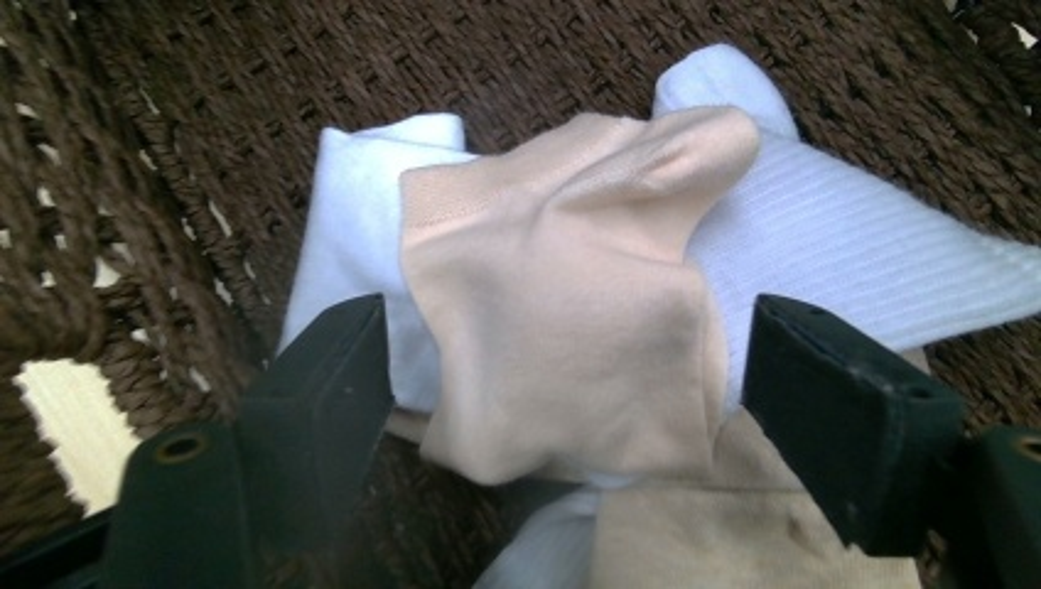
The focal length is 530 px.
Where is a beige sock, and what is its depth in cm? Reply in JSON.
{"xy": [565, 300], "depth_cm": 12.6}
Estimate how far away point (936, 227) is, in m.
0.128
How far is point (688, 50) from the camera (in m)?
0.175
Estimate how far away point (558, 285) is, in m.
0.126
